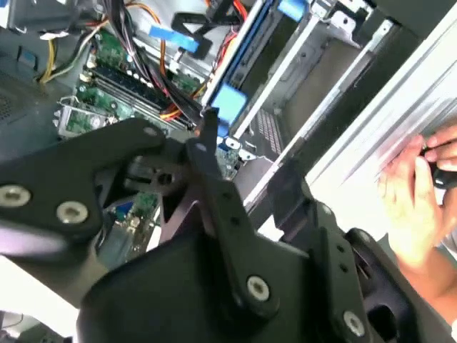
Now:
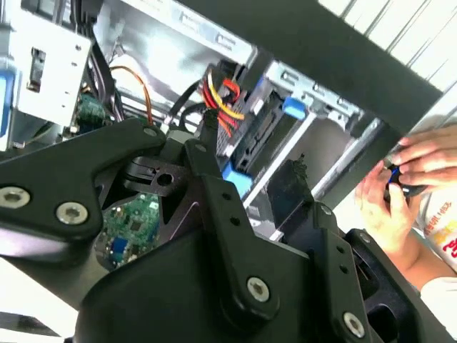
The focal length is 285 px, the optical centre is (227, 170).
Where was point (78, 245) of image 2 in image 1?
on the gripper
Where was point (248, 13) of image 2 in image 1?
out of view
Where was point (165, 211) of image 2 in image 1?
on the gripper
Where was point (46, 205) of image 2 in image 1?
on the gripper
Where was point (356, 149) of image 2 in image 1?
[364, 61]
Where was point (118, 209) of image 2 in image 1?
hidden
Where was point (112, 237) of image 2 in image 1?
hidden
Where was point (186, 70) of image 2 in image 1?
hidden
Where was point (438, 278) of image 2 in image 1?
out of view
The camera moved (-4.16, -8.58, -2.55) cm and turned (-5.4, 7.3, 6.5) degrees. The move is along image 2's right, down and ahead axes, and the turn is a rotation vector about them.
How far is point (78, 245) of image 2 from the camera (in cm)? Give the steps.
Same point in image 1: it moves with the camera, so can't triangulate
Depth ≈ 6.1 cm
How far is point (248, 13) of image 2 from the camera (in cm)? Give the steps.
Same point in image 1: out of view, so can't triangulate
Depth ≈ 15.3 cm
